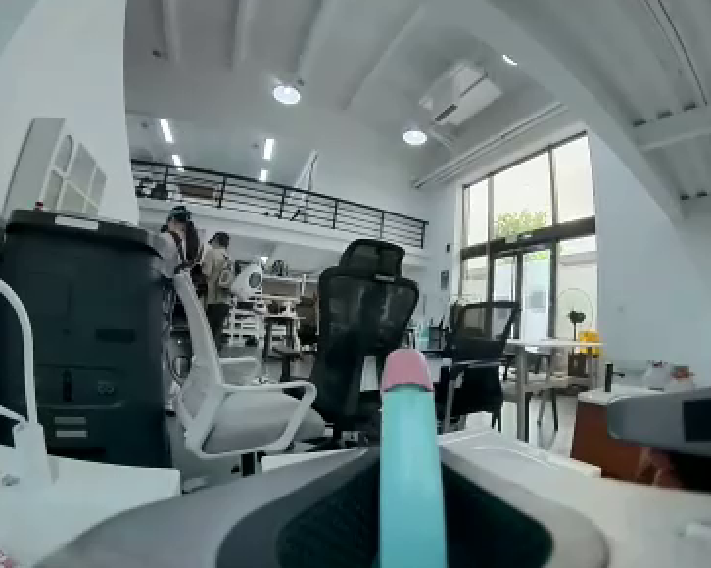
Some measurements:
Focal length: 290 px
[request] Check whether the distance from the camera to the spot at pixel <557, 116> is below 2.7 m. (yes/no)
[reply] No.
[request] If you measured from the camera, would the spot at pixel <576, 138> or the spot at pixel <322, 124> be closer?
[reply] The spot at pixel <576, 138>.
[request] camera-to-spot at pixel <134, 218> minus camera-to-spot at pixel <537, 351>?
[reply] 1.51 m.
